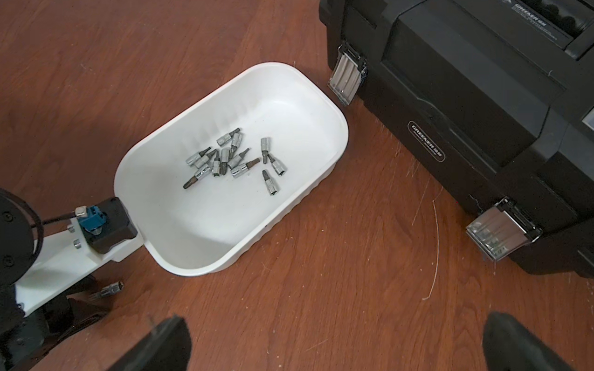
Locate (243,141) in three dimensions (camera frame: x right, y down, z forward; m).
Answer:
(-0.069, -0.057, 0.437)

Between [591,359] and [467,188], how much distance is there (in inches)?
8.57

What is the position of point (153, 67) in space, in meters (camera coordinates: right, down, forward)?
(-0.212, -0.168, 0.496)

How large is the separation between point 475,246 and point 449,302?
0.072 metres

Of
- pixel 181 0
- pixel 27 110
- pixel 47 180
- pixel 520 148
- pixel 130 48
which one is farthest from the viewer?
pixel 181 0

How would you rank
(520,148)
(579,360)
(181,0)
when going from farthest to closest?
(181,0) > (579,360) > (520,148)

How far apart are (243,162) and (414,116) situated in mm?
225

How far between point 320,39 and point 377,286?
0.371 metres

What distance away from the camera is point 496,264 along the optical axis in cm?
35.9

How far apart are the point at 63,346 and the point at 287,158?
29.2cm

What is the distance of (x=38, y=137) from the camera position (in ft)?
1.497

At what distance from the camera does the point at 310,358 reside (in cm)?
34.5

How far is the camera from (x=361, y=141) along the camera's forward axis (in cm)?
42.8

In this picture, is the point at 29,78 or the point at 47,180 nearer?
the point at 47,180

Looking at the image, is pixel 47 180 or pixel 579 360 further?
pixel 47 180

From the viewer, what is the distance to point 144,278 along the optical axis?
0.383 m

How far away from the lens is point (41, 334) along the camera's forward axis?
279 mm

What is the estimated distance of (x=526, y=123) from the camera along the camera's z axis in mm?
235

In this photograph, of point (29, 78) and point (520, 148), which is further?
point (29, 78)

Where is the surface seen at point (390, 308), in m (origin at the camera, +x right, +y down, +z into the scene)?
(0.107, 0.128, 0.354)

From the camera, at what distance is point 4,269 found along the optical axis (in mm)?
235

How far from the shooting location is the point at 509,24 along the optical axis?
258 millimetres

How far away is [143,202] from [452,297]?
376 millimetres
